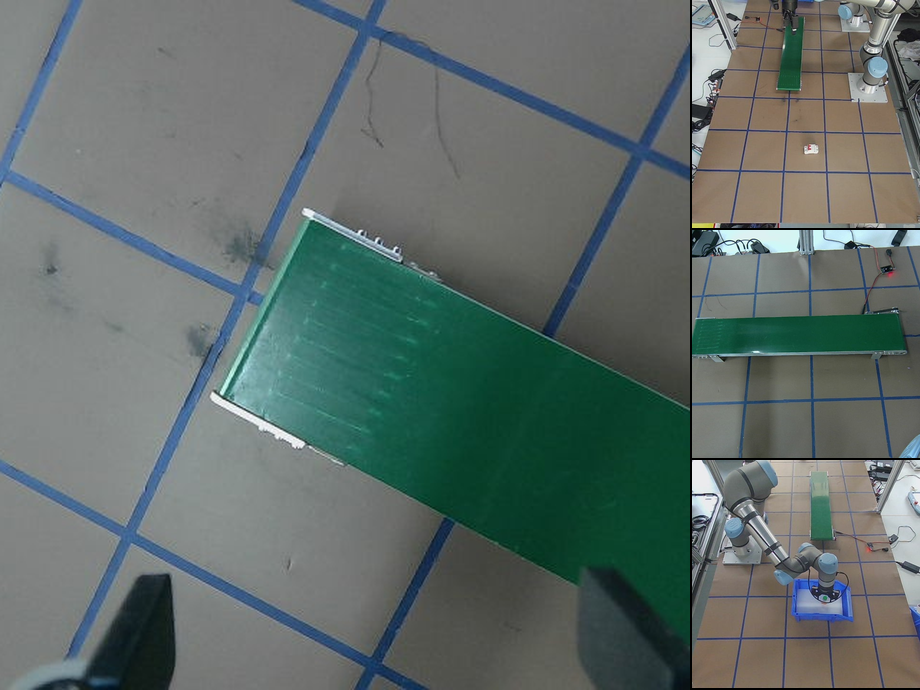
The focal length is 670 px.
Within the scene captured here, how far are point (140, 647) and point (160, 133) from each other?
1.707ft

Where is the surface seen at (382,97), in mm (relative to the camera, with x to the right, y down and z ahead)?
(31, -205, 549)

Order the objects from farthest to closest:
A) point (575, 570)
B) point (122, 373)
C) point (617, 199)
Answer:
point (122, 373) → point (617, 199) → point (575, 570)

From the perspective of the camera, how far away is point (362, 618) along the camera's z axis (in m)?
0.570

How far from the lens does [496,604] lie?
1.839ft

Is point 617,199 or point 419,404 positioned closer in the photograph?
point 419,404

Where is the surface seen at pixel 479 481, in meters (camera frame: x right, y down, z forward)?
(0.097, 0.098, 0.484)

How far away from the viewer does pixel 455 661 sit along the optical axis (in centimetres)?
56.5

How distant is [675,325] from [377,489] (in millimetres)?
275

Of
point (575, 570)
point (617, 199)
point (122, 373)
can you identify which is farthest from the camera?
point (122, 373)

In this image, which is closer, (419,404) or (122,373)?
(419,404)

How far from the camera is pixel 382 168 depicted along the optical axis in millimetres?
551

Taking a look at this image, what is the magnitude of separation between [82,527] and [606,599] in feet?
1.789

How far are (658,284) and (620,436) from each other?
0.141 metres

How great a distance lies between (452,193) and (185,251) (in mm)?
230

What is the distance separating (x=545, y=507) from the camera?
482 millimetres

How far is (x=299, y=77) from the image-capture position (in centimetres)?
55.3

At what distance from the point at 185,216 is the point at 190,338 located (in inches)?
4.13

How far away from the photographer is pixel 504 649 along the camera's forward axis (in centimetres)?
56.2

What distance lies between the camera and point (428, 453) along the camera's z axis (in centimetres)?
48.6

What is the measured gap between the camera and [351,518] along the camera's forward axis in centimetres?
56.7

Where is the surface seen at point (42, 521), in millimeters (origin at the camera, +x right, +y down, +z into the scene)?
(-271, 158, 588)

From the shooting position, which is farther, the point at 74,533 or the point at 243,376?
the point at 74,533
